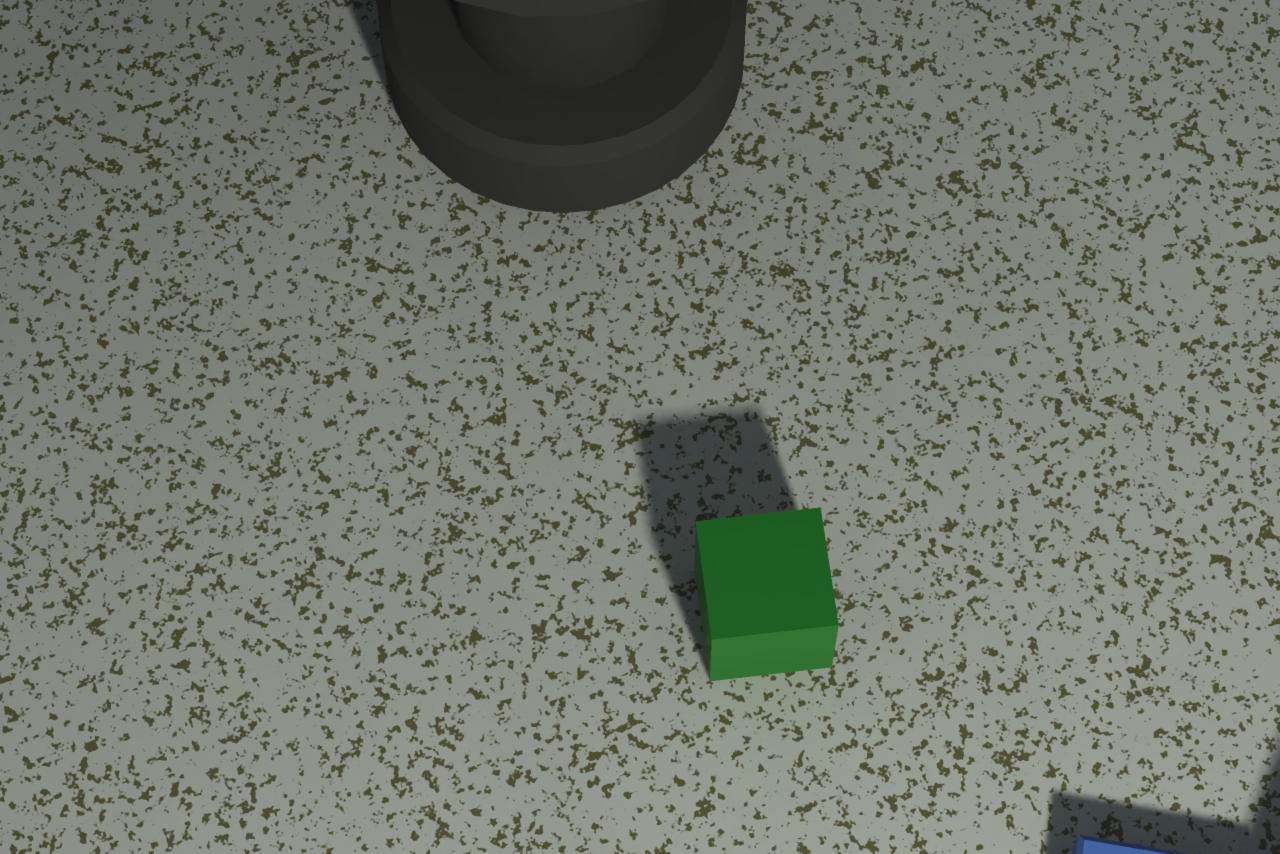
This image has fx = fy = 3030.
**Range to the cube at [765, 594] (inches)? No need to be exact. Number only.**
30

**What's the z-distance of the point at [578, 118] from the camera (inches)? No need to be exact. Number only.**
32

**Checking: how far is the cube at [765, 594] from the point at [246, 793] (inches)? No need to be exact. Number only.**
6

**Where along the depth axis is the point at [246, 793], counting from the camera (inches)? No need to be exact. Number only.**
31

